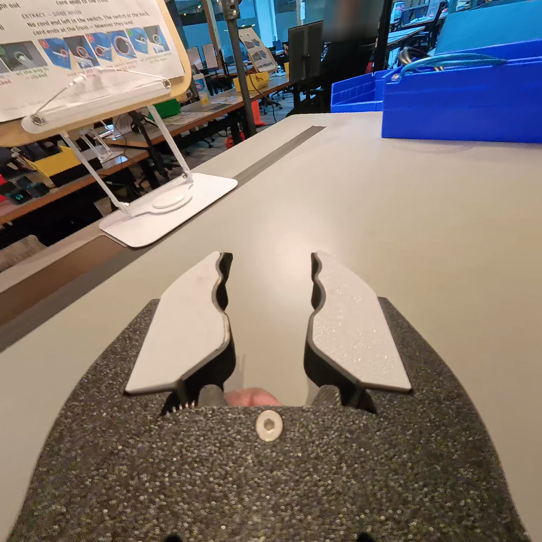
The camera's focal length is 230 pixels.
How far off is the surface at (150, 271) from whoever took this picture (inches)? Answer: 11.5 in from the camera.
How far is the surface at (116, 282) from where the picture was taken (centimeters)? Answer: Roughly 28.9 cm from the viewpoint.
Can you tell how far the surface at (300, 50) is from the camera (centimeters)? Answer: Depth: 159.7 cm.
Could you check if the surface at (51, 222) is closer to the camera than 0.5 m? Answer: no
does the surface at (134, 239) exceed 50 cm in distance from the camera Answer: no
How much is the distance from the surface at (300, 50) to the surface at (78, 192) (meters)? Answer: 1.731 m or so.
